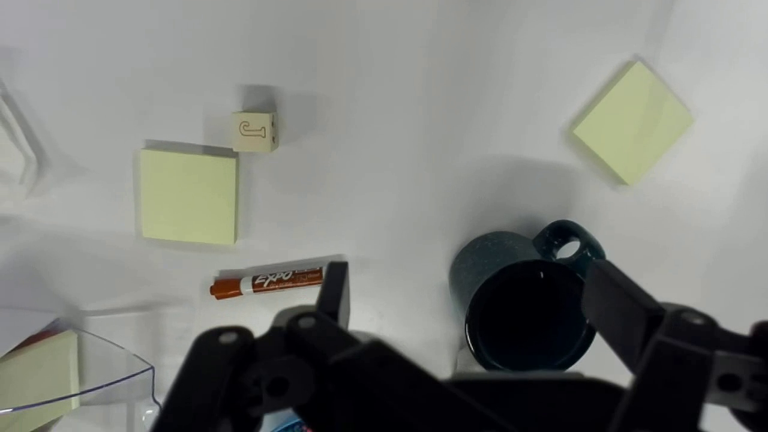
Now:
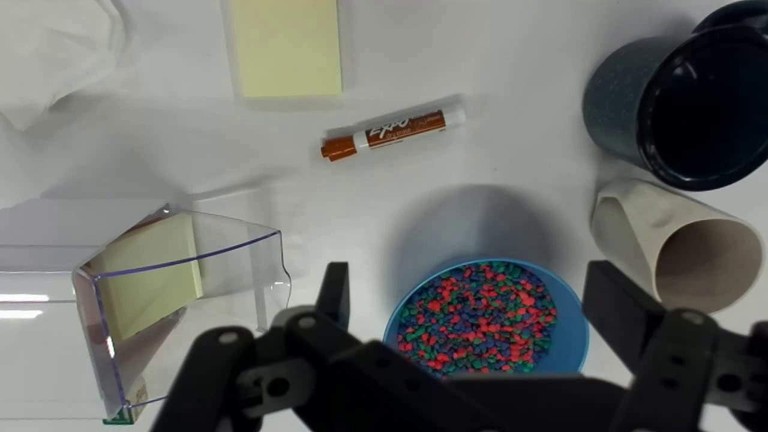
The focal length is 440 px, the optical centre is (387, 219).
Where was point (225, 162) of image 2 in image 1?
[120, 287]
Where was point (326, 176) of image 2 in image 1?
[213, 310]
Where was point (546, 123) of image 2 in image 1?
[417, 287]
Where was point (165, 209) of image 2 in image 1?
[56, 323]
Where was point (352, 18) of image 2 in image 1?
[251, 183]
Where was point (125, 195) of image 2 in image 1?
[17, 305]
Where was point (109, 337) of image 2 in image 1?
out of view
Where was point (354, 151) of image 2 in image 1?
[239, 293]
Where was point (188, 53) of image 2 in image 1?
[97, 192]
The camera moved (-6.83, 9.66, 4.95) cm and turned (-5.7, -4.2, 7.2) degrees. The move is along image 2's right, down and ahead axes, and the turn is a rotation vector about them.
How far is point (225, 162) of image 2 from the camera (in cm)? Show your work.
In image 1: (120, 287)
Lens distortion: small
With the camera's turn undone = (120, 287) rotated by (5.7, 4.2, -7.2) degrees = (173, 270)
Shift in y = 270 - 162 = 108 px
Pixels from centre = 270 - 219 = 51 px
Depth = (focal length * move down - pixels from centre * move ahead) / shift = (440 * 9.66 - 51 * 4.95) / 108 = (4250.4 - 252.45) / 108 = 3997.95 / 108 = 37.0 cm
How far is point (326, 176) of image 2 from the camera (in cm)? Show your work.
In image 1: (213, 310)
Lens distortion: small
With the camera's turn undone = (213, 310) rotated by (5.7, 4.2, -7.2) degrees = (261, 282)
Shift in y = 282 - 176 = 106 px
Pixels from centre = 282 - 219 = 63 px
Depth = (focal length * move down - pixels from centre * move ahead) / shift = (440 * 9.66 - 63 * 4.95) / 106 = (4250.4 - 311.85) / 106 = 3938.55 / 106 = 37.2 cm
